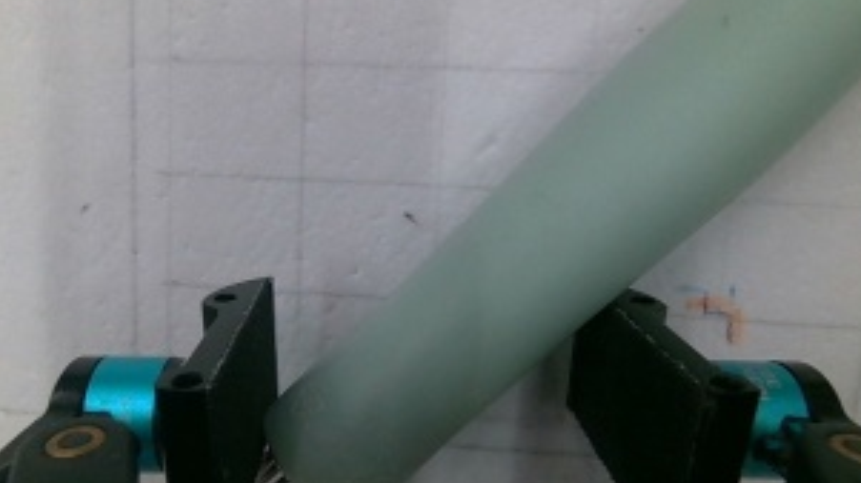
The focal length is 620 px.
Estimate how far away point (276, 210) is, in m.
0.11
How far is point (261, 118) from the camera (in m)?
0.11
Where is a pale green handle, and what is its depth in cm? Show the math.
Pixel: (707, 101)
Endpoints: (551, 134), (661, 254)
Apparent size = sqrt((661 - 551)^2 + (254 - 134)^2) = 163 px
Physical size: about 2.3 cm
Depth = focal length * physical size / apparent size = 620 * 2.3 / 163 = 8.7 cm
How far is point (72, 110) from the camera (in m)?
0.11
